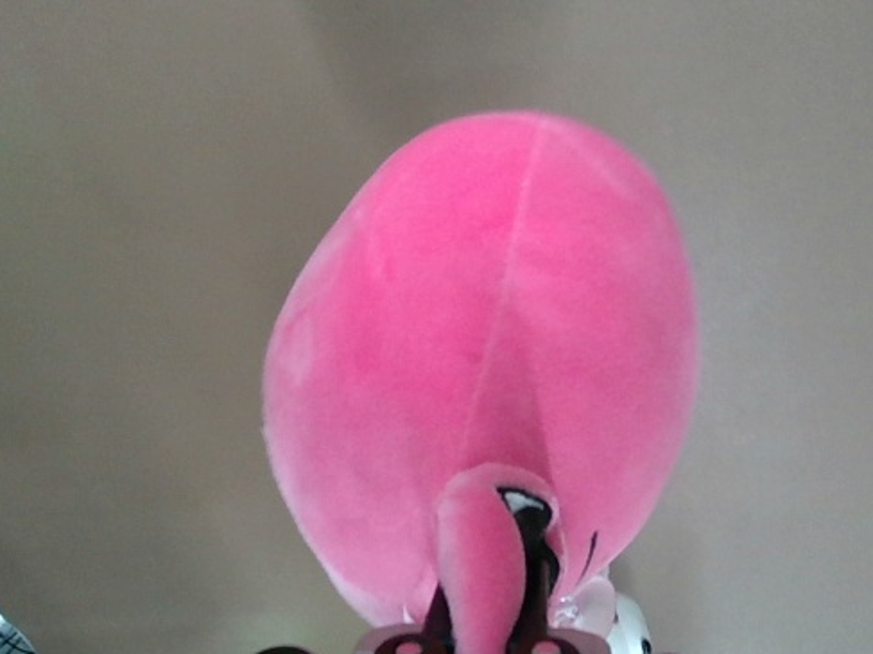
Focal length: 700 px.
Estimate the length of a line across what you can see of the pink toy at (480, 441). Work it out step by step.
Physical size ~ 11.4 cm
Edges: (267, 355), (649, 509)
Size in pixels = sqrt((649 - 267)**2 + (509 - 355)**2) = 412 px
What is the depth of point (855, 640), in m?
0.684
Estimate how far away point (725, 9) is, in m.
0.404
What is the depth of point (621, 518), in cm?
18.2
